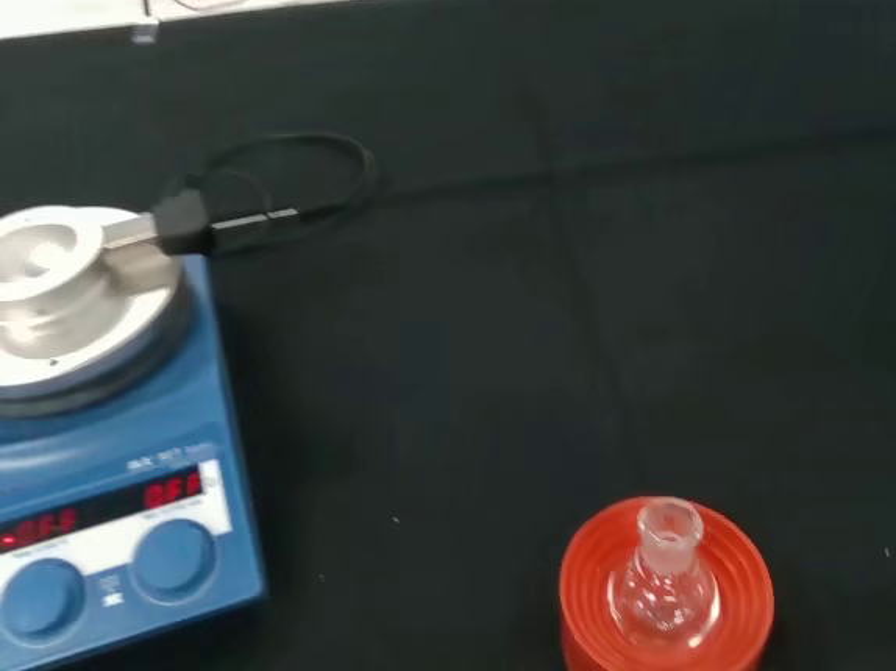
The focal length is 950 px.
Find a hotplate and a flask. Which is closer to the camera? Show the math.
Hotplate: pixel (102, 486), depth ~ 48.9 cm
Flask: pixel (667, 585), depth ~ 41.7 cm
Comparison: 41.7 < 48.9
Closer: flask
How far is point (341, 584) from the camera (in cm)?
49.6
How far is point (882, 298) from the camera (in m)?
0.627
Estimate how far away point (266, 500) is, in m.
0.536
